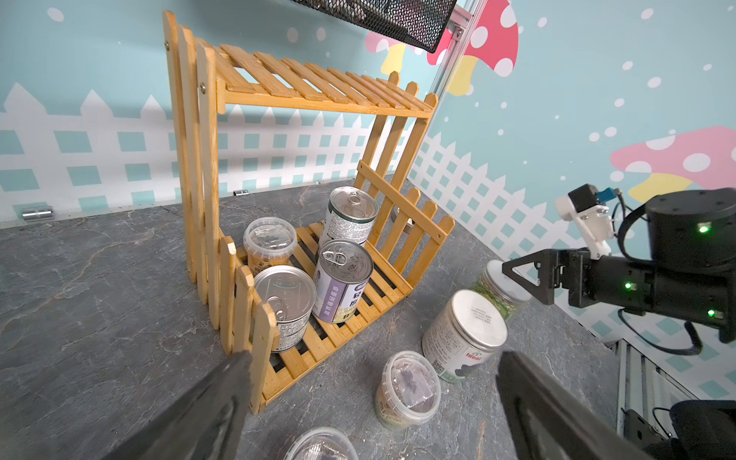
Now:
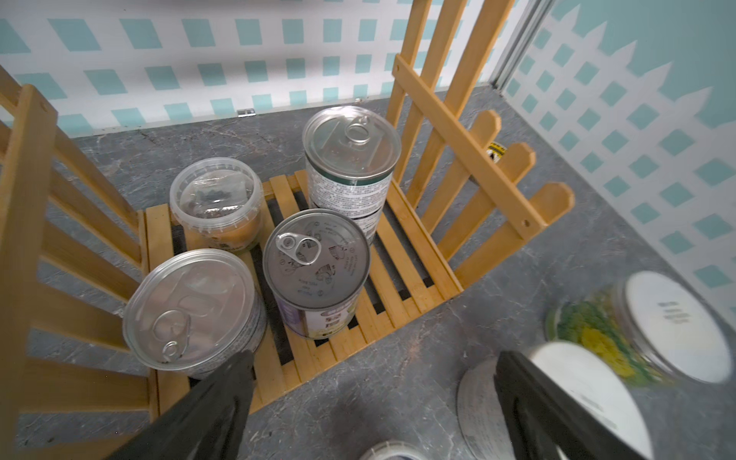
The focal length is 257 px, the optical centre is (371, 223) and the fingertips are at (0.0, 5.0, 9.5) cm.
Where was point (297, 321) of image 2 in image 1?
[337, 301]
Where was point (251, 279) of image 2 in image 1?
[309, 278]
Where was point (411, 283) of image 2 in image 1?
[384, 288]
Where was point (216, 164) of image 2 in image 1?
[263, 221]
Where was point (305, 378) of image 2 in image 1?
[338, 344]
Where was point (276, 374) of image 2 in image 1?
[320, 345]
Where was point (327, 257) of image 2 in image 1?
[350, 261]
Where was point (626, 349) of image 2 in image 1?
[493, 296]
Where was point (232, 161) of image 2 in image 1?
[274, 218]
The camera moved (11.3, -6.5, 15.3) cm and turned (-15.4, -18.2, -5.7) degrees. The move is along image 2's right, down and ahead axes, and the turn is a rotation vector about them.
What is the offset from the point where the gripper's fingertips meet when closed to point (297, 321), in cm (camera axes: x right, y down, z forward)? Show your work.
In image 1: (337, 301)
Lens distortion: small
Corrected for the turn = (337, 301) rotated by (15.4, 18.2, 5.7) degrees = (415, 230)
Disparity in x = 415 - 297 = 118 px
Pixels from centre = 415 - 371 = 44 px
Depth = (focal length * move right - pixels from centre * move ahead) / disparity = (257 * 11.3 - 44 * 15.3) / 118 = (2904.1 - 673.2) / 118 = 2230.9 / 118 = 18.9 cm
Right of the camera ~ -5.5 cm
Down from the camera ~ 6.8 cm
Offset = (right, down, depth) - fingertips = (-5.5, 6.8, 18.9) - (0.0, 5.0, 9.5) = (-5.5, 1.8, 9.4) cm
Would the fingertips close on that exact spot? no
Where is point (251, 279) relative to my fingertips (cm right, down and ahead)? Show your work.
In image 1: (309, 278)
Lens distortion: small
Corrected for the turn = (309, 278) rotated by (15.4, 18.2, 5.7) degrees = (391, 205)
Disparity in x = 391 - 251 = 140 px
Pixels from centre = 391 - 371 = 20 px
Depth = (focal length * move right - pixels from centre * move ahead) / disparity = (257 * 11.3 - 20 * 15.3) / 140 = (2904.1 - 306) / 140 = 2598.1 / 140 = 18.6 cm
Right of the camera ~ -8.7 cm
Down from the camera ~ 3.8 cm
Offset = (right, down, depth) - fingertips = (-8.7, 3.8, 18.6) - (0.0, 5.0, 9.5) = (-8.7, -1.2, 9.1) cm
Would the fingertips close on that exact spot? no
